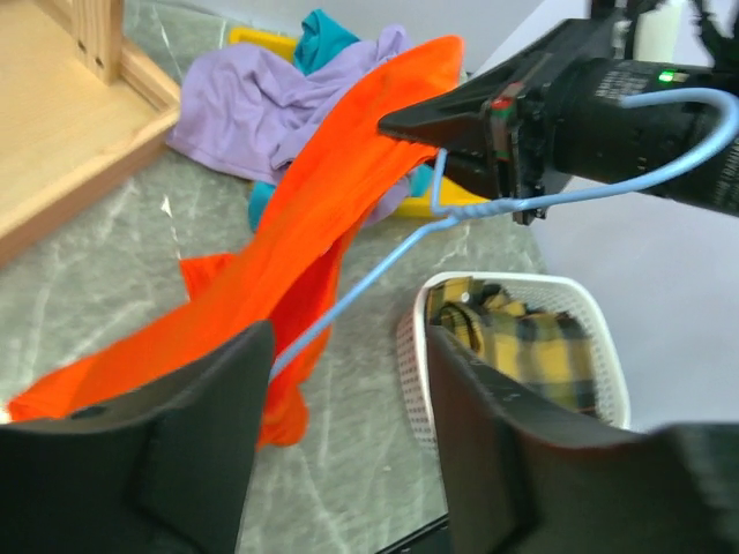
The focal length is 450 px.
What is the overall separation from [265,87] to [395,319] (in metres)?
0.33

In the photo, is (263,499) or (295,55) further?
(295,55)

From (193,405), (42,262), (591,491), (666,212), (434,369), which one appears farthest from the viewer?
(666,212)

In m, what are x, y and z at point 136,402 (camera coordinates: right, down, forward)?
(-0.042, 0.022, 0.081)

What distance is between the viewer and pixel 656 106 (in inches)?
7.21

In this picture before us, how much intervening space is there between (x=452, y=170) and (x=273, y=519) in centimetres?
37.8

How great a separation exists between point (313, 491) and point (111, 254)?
318 millimetres

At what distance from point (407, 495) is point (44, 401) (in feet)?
1.24

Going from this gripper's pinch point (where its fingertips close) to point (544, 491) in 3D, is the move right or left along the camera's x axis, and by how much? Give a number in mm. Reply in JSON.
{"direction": "right", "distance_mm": 27}

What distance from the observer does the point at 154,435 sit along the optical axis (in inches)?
2.71

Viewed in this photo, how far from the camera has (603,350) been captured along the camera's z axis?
66.2cm

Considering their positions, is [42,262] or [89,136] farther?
[89,136]

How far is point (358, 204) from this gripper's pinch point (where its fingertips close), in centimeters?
10.8

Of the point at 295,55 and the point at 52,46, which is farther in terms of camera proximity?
the point at 295,55

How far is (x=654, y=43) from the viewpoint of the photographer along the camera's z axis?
25.3 cm

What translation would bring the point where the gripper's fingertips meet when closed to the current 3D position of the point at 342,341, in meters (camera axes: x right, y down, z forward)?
(-0.025, 0.056, 0.396)

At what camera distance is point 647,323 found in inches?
27.19

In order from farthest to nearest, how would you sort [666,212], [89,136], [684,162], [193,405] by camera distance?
[666,212] > [89,136] > [684,162] > [193,405]

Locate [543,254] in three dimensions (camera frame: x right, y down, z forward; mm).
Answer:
(318, -46, 819)

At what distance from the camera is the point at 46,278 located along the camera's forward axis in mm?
415

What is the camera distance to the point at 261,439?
430 millimetres

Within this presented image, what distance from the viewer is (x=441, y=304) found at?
1.710 ft

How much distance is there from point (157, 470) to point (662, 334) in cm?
77.2

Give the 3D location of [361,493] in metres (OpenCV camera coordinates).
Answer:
(-0.007, 0.234, 0.493)

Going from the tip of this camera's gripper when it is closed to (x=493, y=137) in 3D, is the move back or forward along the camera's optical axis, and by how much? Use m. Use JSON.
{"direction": "forward", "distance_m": 0.065}

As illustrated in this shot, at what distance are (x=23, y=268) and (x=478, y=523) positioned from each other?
1.546ft

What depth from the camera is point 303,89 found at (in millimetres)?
568
